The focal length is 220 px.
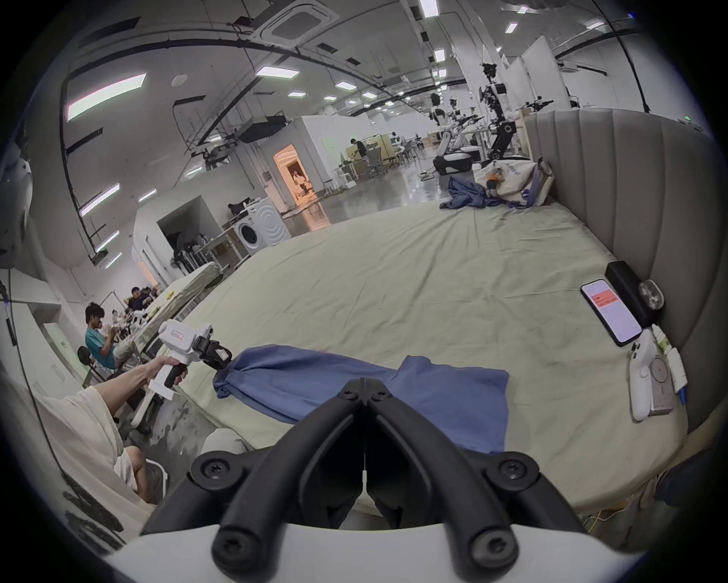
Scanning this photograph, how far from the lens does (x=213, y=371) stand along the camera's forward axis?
526mm

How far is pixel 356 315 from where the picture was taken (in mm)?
502

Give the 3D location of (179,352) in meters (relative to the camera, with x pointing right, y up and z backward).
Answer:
(-0.452, -0.147, -0.389)

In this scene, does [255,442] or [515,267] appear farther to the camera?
[515,267]

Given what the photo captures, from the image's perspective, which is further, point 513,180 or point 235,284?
point 235,284

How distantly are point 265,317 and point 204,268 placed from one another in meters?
1.770

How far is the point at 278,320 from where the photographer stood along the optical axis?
2.013 ft

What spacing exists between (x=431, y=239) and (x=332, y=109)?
812.1cm

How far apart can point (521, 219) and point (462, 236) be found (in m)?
0.227

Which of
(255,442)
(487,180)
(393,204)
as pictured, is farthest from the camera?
(393,204)

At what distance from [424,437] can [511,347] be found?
0.315 meters

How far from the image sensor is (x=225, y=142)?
5.296 m

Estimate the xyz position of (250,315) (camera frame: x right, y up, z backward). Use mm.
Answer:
(-416, -85, -723)

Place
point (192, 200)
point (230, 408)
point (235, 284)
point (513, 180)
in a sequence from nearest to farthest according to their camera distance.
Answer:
point (230, 408)
point (513, 180)
point (235, 284)
point (192, 200)

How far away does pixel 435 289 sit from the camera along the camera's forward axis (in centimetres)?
46.8

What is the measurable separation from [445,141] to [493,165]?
11.109ft

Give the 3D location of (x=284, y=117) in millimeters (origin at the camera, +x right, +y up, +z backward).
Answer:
(-2754, 6059, -5559)

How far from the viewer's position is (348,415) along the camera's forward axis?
7.8 cm

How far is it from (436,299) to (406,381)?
0.670 ft

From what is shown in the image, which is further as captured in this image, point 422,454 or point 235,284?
point 235,284

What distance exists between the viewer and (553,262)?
367mm

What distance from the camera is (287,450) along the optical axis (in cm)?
5.3

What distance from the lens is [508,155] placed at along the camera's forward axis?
1888mm
